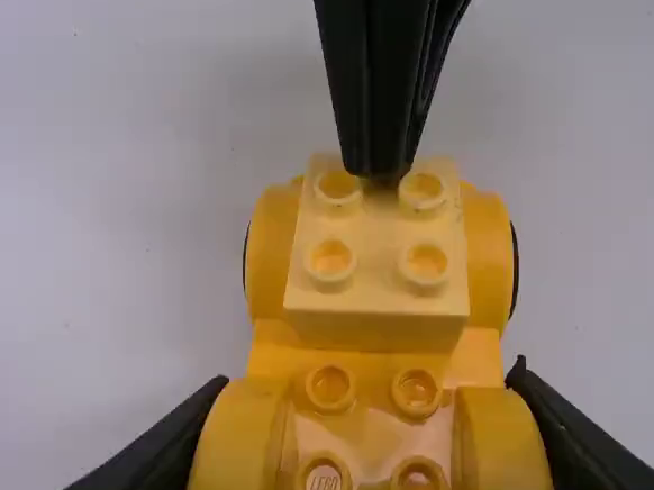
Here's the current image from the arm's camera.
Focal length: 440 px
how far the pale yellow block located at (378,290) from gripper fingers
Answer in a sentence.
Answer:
Measured from the fingertips, the pale yellow block located at (378,290) is 3.2 cm away.
